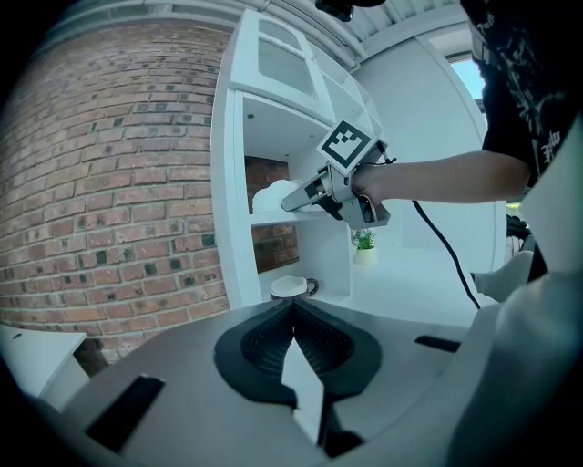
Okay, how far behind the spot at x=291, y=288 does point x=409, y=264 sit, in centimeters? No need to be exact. 19 centimeters
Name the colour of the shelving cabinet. White
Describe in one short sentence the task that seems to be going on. Someone is using a hand-held gripper to handle a white object on a cabinet shelf.
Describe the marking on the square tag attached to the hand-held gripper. A black-and-white pixelated square marker
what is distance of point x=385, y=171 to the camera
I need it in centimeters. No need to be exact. 16 centimeters
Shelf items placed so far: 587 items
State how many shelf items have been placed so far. 587 items
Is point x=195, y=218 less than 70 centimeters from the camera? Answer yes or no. Yes
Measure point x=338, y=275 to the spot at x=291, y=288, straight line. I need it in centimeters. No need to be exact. 16 centimeters
